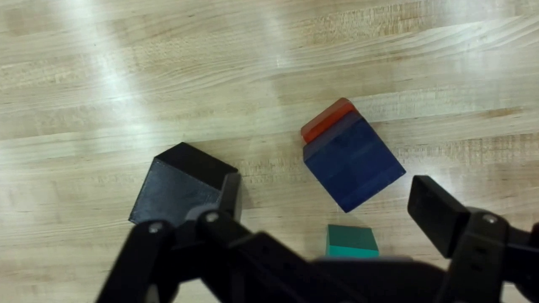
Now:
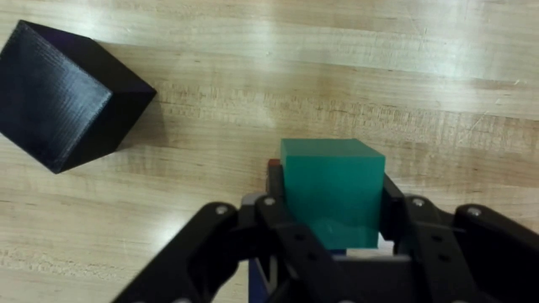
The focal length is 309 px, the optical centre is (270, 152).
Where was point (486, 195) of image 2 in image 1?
[518, 198]
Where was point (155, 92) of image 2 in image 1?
[237, 171]
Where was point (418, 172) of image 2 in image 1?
[456, 190]
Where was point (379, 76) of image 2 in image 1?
[407, 124]
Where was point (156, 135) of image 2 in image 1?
[244, 200]
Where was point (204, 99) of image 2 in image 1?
[274, 167]
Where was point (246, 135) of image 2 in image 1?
[311, 188]
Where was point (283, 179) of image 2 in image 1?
moved
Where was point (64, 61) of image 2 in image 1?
[189, 177]
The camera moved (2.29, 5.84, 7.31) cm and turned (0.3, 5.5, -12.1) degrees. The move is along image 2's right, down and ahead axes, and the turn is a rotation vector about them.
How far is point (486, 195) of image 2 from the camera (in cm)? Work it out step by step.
Same point in image 1: (518, 198)
Lens distortion: small
Corrected for the turn = (518, 198) rotated by (-0.3, -5.5, 12.1) degrees = (459, 241)
Parallax in y = 241 - 195 = 46 px
Pixels from centre = 241 - 152 = 89 px
Depth = (focal length · move down - pixels from centre · move ahead) / parallax = (309 · 5.84 - 89 · 7.31) / 46 = (1804.56 - 650.59) / 46 = 1153.97 / 46 = 25.1 cm
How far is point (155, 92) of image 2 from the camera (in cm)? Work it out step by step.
Same point in image 1: (237, 171)
Lens distortion: small
Corrected for the turn = (237, 171) rotated by (-0.3, -5.5, 12.1) degrees = (203, 162)
Parallax in y = 162 - 92 = 70 px
Pixels from centre = 162 - 152 = 10 px
Depth = (focal length · move down - pixels from centre · move ahead) / parallax = (309 · 5.84 - 10 · 7.31) / 70 = (1804.56 - 73.1) / 70 = 1731.46 / 70 = 24.7 cm
